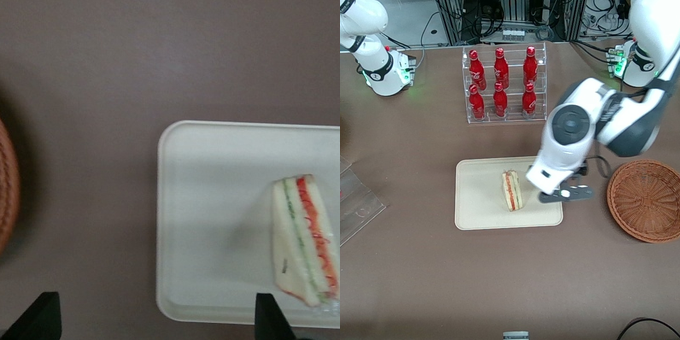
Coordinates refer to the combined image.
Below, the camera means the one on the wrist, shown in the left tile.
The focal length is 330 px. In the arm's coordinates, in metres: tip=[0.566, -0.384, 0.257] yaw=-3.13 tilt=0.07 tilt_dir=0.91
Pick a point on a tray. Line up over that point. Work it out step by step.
Tray: at (208, 237)
Where the gripper would land: (183, 188)
Offset right in the picture ≈ 0.032 m
Offset up in the picture ≈ -0.065 m
Picture right, in the arm's axes = (cos(yaw), sin(yaw)) = (cos(-3.13), sin(-3.13)) = (-1.000, -0.012)
Picture up, in the arm's axes = (-sin(yaw), cos(yaw)) = (0.012, -1.000)
Move = offset right × picture right + offset up × picture up = 0.032 × (-1.000, -0.012) + (-0.065) × (0.012, -1.000) = (-0.033, 0.065) m
Goal = tip + move = (0.566, -0.384) + (-0.033, 0.065) = (0.533, -0.319) m
Distance to move = √((-0.033)² + 0.065²) = 0.073 m
Lined up before moving (within 0.02 m)? 0.073 ≥ 0.02, so no
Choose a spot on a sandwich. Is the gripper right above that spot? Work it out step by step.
Sandwich: at (308, 241)
Where the gripper would land: (183, 188)
Offset right in the picture ≈ 0.133 m
Offset up in the picture ≈ -0.042 m
Picture right, in the arm's axes = (cos(yaw), sin(yaw)) = (cos(-3.13), sin(-3.13)) = (-1.000, -0.012)
Picture up, in the arm's axes = (-sin(yaw), cos(yaw)) = (0.012, -1.000)
Move = offset right × picture right + offset up × picture up = 0.133 × (-1.000, -0.012) + (-0.042) × (0.012, -1.000) = (-0.134, 0.040) m
Goal = tip + move = (0.566, -0.384) + (-0.134, 0.040) = (0.432, -0.344) m
Distance to move = √((-0.134)² + 0.040²) = 0.140 m
Lined up (within 0.02 m)? 0.140 ≥ 0.02, so no
